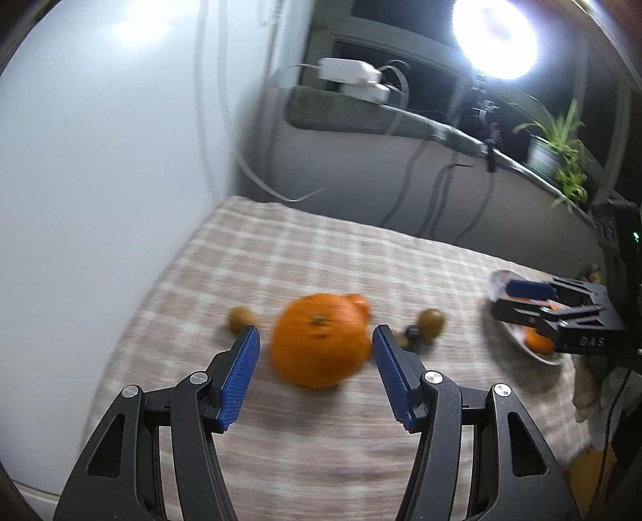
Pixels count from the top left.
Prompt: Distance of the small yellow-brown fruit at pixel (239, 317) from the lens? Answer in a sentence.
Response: Relative to the camera, the small yellow-brown fruit at pixel (239, 317) sits at a depth of 195 millimetres.

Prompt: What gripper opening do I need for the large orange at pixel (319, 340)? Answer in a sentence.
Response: For the large orange at pixel (319, 340), the width is 70 millimetres.

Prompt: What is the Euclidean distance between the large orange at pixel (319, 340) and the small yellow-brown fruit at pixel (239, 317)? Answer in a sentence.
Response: The distance from the large orange at pixel (319, 340) to the small yellow-brown fruit at pixel (239, 317) is 77 millimetres.

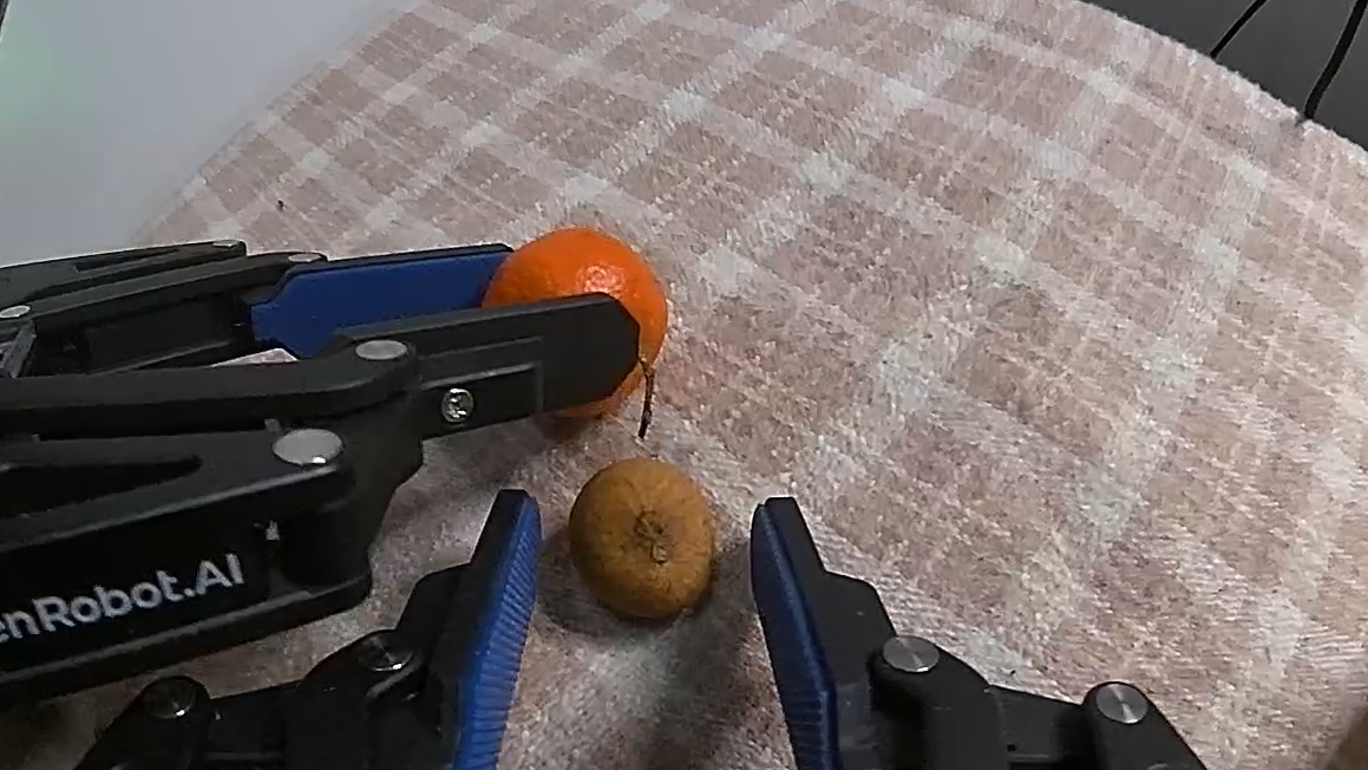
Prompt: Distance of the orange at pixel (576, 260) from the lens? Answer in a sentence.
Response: Relative to the camera, the orange at pixel (576, 260) sits at a depth of 138 millimetres.

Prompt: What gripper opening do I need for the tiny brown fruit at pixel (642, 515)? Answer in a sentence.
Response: For the tiny brown fruit at pixel (642, 515), the width is 24 millimetres.

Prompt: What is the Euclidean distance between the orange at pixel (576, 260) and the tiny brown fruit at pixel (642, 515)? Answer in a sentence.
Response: The distance from the orange at pixel (576, 260) to the tiny brown fruit at pixel (642, 515) is 50 millimetres.

